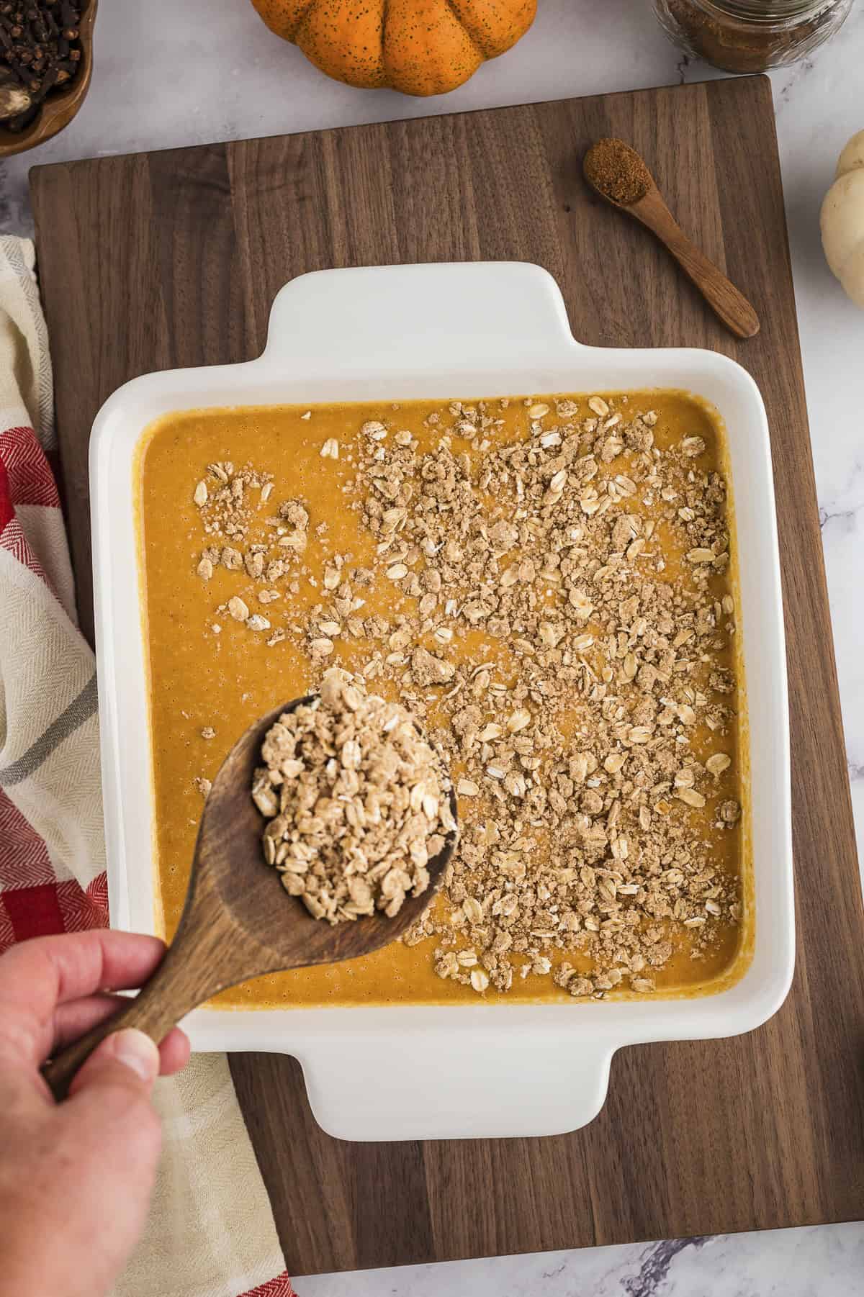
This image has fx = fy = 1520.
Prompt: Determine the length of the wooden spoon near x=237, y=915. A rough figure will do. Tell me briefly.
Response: Around 164 millimetres long.

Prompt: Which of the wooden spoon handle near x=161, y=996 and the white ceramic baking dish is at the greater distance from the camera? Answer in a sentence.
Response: The white ceramic baking dish is further away.

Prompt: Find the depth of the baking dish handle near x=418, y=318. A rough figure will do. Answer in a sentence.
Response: It's 552 millimetres away.

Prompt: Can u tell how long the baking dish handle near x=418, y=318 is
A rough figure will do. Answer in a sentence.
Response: It comes to about 108 millimetres.

